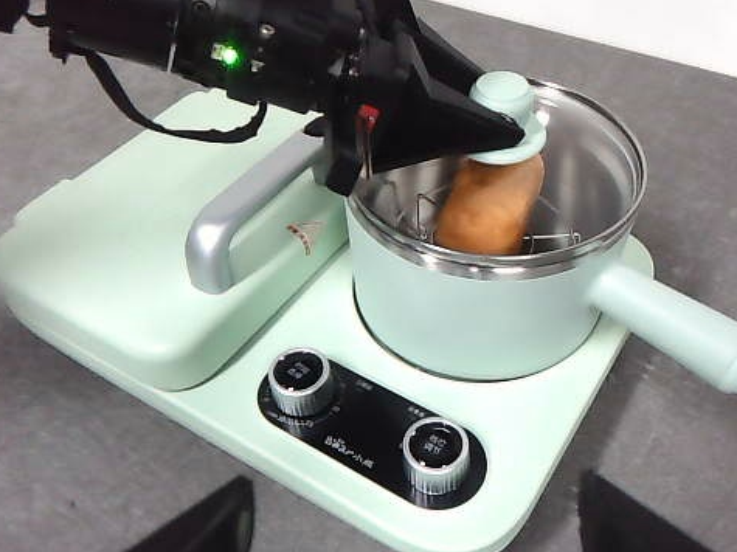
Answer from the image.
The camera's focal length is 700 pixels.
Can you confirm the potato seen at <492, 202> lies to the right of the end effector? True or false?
true
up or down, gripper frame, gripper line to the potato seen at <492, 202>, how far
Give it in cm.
You need 0.3 centimeters up.
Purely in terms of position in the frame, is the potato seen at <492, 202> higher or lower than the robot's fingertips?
In the frame, the potato seen at <492, 202> appears higher than the robot's fingertips.
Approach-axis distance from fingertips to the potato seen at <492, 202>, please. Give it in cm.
Estimated 25.7 centimeters.
